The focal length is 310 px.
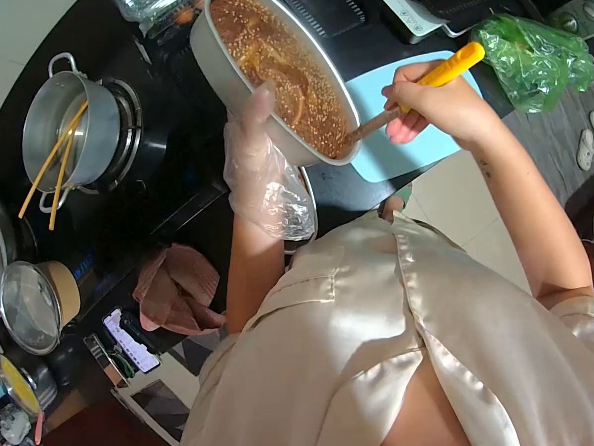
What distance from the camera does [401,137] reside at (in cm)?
29.0

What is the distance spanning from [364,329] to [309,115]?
199 millimetres

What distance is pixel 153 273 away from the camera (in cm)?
46.9

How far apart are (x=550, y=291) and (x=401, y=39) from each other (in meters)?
0.473

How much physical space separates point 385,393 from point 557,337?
150mm

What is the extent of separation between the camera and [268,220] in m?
0.313

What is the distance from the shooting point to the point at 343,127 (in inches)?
12.47

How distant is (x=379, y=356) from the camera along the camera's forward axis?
0.193 metres

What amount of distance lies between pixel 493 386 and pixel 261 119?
0.263 metres

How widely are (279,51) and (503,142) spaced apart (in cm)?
22.1

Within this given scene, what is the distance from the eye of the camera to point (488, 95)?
472mm

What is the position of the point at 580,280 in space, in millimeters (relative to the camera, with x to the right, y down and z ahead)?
(293, 61, 213)

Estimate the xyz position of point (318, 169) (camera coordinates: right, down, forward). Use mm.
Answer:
(37, -92, 524)

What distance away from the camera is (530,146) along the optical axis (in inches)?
48.66

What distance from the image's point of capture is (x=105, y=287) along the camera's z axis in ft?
1.828

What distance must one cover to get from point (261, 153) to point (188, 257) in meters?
0.350

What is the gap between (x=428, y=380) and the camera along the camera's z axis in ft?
0.579

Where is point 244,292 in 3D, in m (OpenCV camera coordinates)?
(-0.064, 0.082, 0.354)
